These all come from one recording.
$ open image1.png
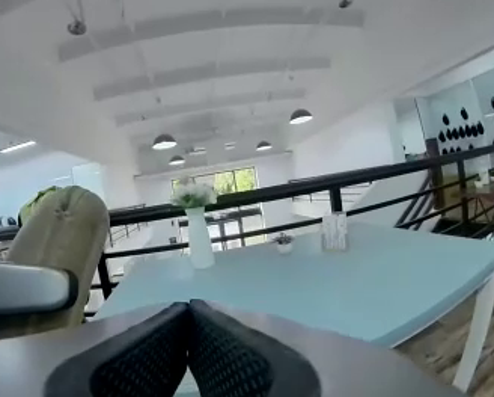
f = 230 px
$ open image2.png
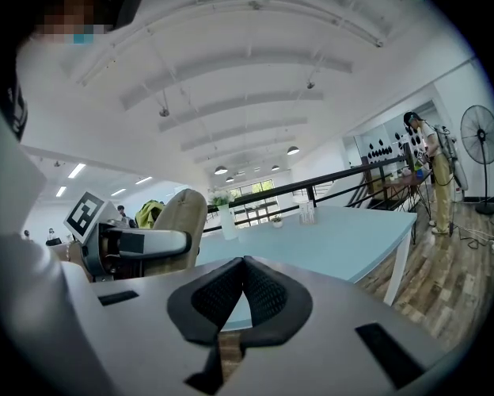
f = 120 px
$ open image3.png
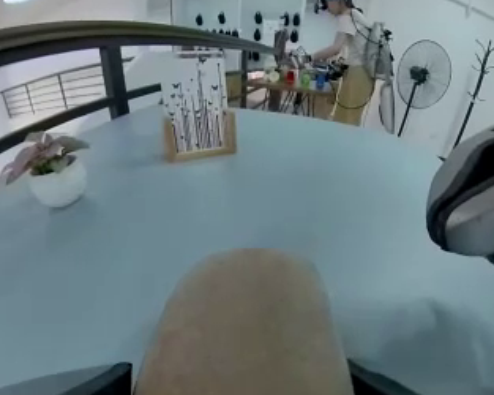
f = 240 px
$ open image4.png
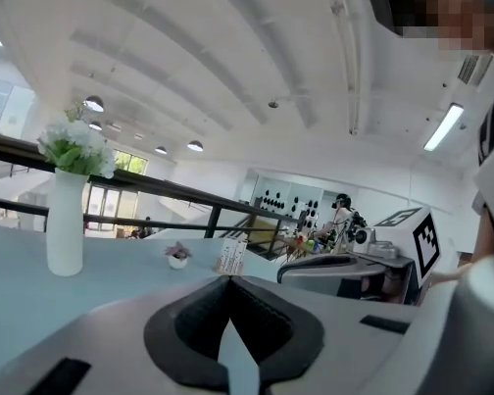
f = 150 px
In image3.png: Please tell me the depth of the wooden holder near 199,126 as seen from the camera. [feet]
roughly 1.1 ft
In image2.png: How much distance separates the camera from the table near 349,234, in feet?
roughly 1.3 ft
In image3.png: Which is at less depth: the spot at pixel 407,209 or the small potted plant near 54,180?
the small potted plant near 54,180
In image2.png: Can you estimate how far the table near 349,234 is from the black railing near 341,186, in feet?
roughly 10.2 ft
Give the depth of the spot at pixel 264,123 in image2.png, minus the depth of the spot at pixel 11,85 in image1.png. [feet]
8.0 ft
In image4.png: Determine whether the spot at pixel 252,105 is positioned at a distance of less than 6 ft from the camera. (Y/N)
N
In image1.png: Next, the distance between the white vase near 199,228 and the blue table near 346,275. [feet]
roughly 1.7 ft
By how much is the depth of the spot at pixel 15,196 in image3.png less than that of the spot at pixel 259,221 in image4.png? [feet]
13.5 ft
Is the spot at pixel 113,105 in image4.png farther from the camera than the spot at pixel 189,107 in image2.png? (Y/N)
Y
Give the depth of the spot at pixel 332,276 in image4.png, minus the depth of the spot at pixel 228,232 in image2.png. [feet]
-2.1 ft
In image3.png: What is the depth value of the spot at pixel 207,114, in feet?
roughly 1.1 ft
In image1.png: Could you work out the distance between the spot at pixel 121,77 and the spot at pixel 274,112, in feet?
roughly 14.0 ft
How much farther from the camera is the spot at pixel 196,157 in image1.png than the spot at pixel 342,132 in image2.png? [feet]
12.6 ft
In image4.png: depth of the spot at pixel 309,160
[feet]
roughly 11.9 ft
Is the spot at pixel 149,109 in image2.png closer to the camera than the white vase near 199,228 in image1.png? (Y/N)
N
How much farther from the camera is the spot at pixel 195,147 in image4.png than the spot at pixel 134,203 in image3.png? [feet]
13.2 ft
